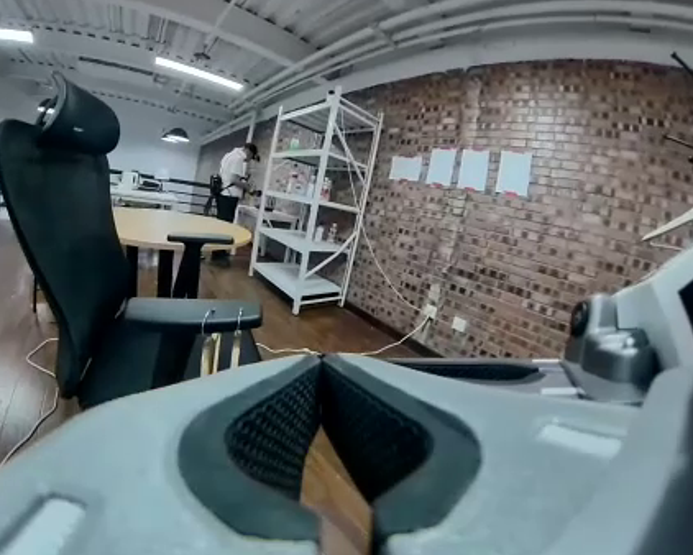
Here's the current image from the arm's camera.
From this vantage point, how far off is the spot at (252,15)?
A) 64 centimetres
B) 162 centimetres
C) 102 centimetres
B) 162 centimetres
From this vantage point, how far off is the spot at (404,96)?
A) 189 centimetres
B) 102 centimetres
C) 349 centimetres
A) 189 centimetres
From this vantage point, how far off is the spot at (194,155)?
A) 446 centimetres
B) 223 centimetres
A) 446 centimetres
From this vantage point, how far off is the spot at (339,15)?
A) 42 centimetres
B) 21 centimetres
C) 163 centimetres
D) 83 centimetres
C) 163 centimetres
